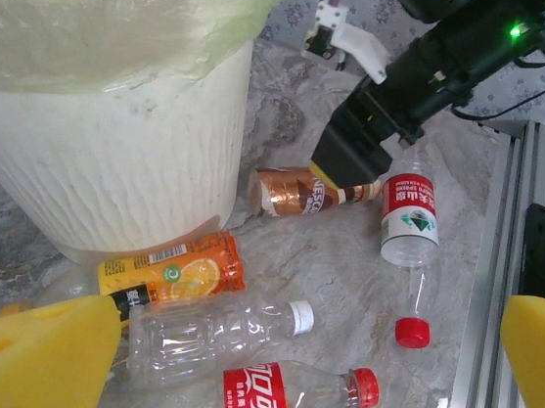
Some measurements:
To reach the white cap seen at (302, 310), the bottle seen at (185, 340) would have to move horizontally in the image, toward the right.
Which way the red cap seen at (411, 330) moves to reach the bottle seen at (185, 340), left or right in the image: left.
